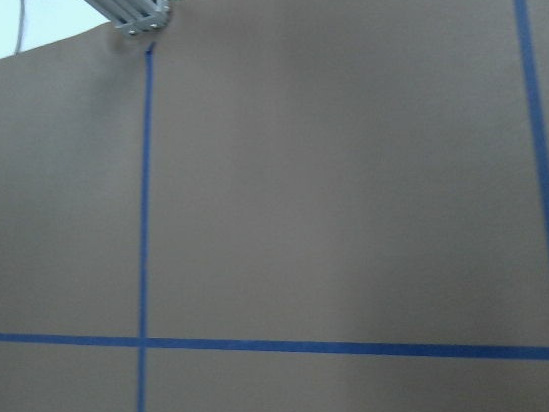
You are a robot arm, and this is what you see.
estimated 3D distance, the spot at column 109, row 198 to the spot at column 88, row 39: 9.0 inches
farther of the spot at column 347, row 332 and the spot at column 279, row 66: The spot at column 279, row 66
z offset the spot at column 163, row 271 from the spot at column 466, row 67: 3.3 inches
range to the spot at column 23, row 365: 21.7 inches
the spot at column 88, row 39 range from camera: 24.2 inches
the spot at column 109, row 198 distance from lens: 21.6 inches
